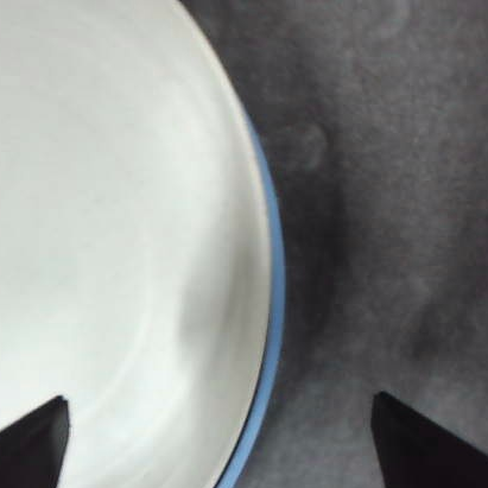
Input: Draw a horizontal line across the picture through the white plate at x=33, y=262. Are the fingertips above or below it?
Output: below
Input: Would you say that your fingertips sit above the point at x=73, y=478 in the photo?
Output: yes
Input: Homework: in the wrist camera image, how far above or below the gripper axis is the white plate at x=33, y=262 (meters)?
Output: 0.015 up
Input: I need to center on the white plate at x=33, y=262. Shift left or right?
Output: left
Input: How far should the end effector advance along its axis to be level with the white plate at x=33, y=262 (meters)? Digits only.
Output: 0.062
